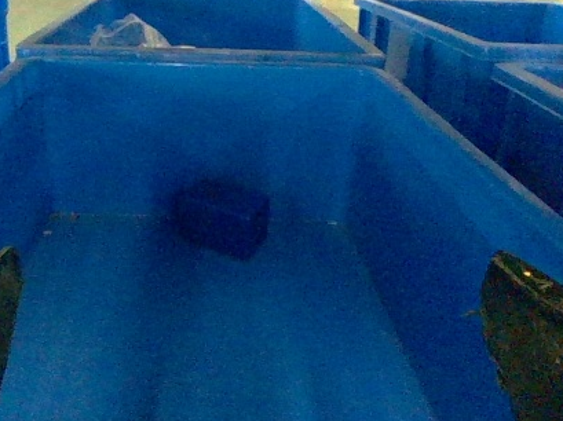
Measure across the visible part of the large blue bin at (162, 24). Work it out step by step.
Physical size ≈ 33.9 cm
Opposite edges: (56, 22), (350, 30)
Size in the image = √((350 - 56)² + (30 - 22)²) = 294 px
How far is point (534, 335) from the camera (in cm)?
8.4
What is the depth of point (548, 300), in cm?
8.2
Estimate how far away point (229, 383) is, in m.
0.363
